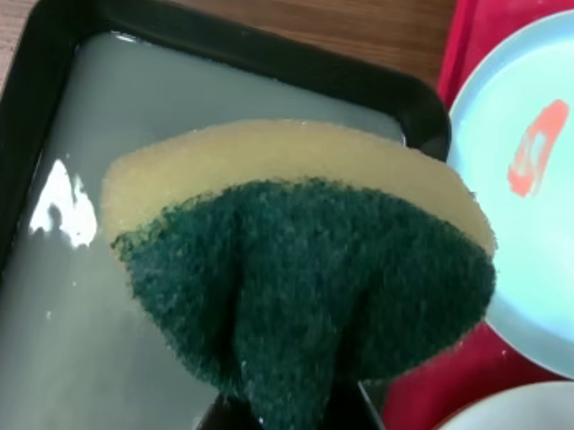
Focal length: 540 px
In the real scene, point 63,295 and point 9,303 are separated by 2.5 cm, point to point.
The distance between the lens and point 63,295 is 25.5 cm.
Point 234,48 is at a depth of 24.6 cm.
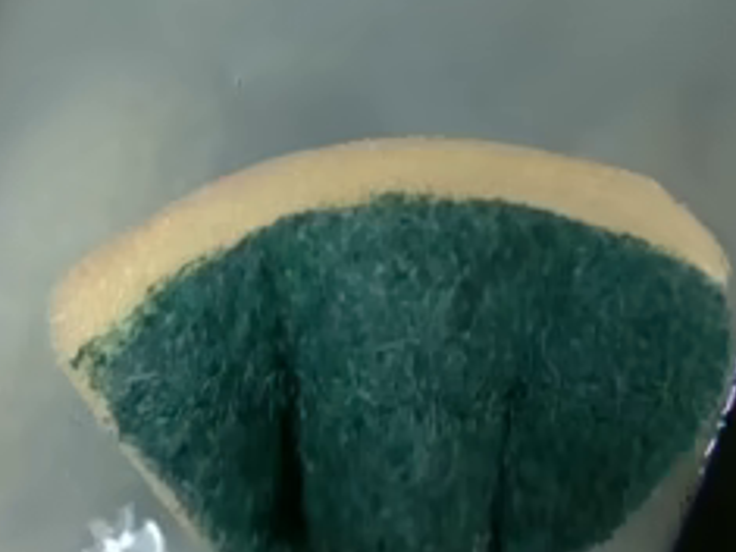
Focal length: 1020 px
In the real scene, point 436,450 and point 333,487 are separated by 0.9 cm, point to point.
The distance between the lens and point 436,450 is 8.0 cm.
Point 333,487 is at a depth of 8.2 cm.
